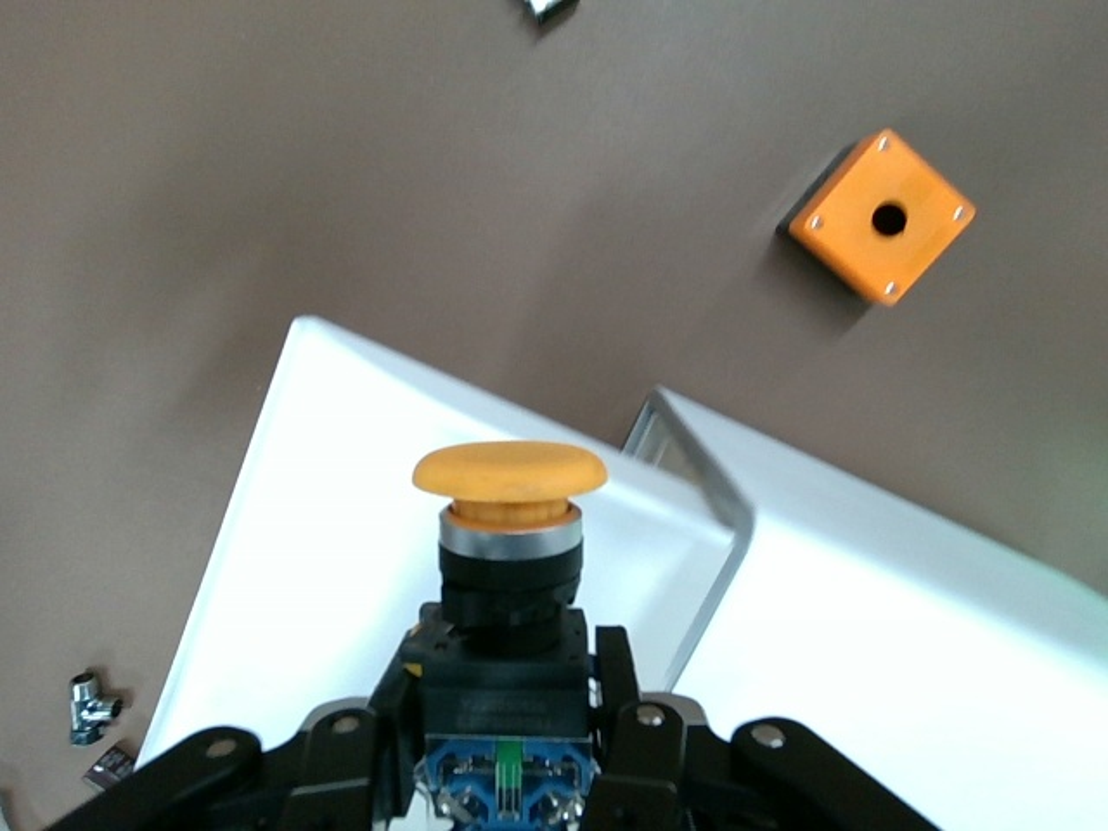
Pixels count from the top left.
Q1. hey, quick one: if someone slid the white drawer at (314, 521) over to the yellow cap at (511, 471), would it be getting closer to the camera or farther from it?
A1. Closer.

Q2. Left or right: which way does the yellow cap at (511, 471) travel to reach the white drawer at (314, 521) in this shot?
A2. Left.

